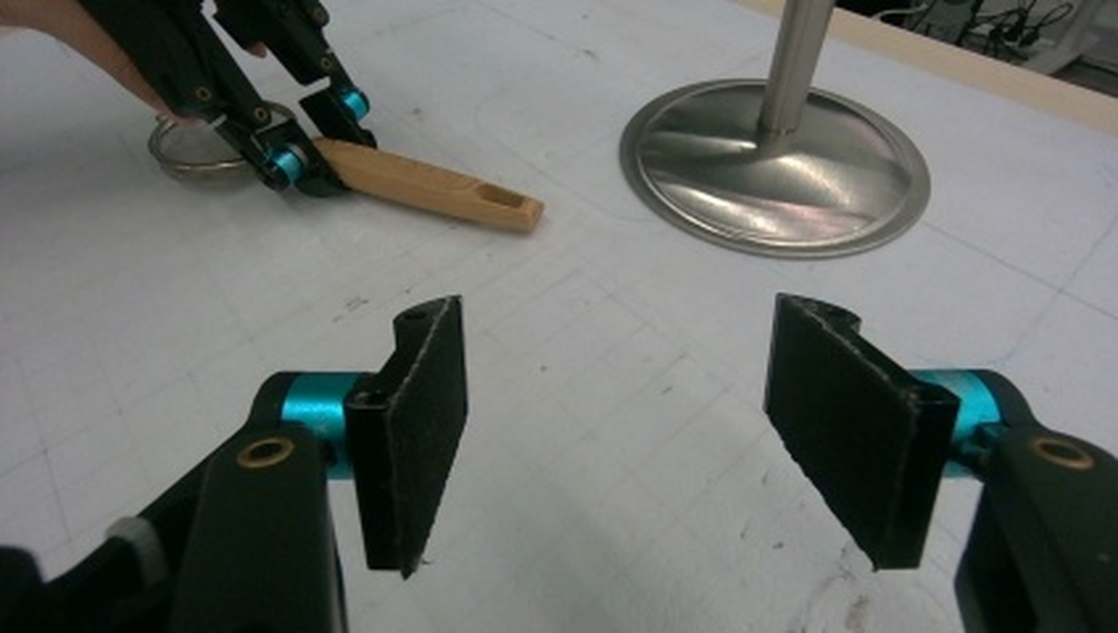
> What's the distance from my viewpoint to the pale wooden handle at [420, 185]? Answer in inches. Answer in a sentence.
The z-distance from the camera to the pale wooden handle at [420, 185] is 9.9 in.
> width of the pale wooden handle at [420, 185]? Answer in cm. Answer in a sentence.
The pale wooden handle at [420, 185] measures 1.9 cm across.
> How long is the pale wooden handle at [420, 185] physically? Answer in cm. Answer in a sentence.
A ruler laid along the pale wooden handle at [420, 185] would read about 10.0 cm.
